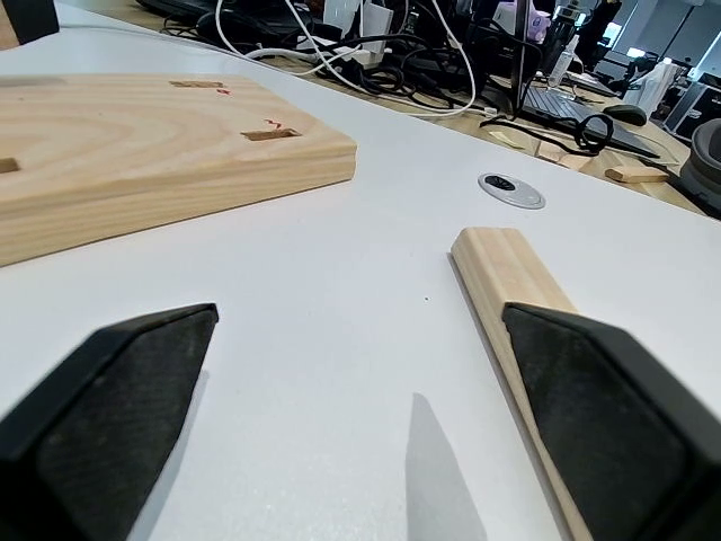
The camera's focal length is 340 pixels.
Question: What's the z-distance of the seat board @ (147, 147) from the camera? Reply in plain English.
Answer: From where the picture was taken, the seat board @ (147, 147) is about 16.4 centimeters away.

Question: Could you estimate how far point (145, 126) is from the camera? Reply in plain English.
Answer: The distance from the camera to point (145, 126) is 17.9 centimeters.

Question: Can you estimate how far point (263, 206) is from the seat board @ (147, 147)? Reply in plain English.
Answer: The distance of the seat board @ (147, 147) from point (263, 206) is about 6.0 centimeters.

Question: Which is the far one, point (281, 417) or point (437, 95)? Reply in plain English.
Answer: Between point (437, 95) and point (281, 417), the one that lies farther from the camera is point (437, 95).

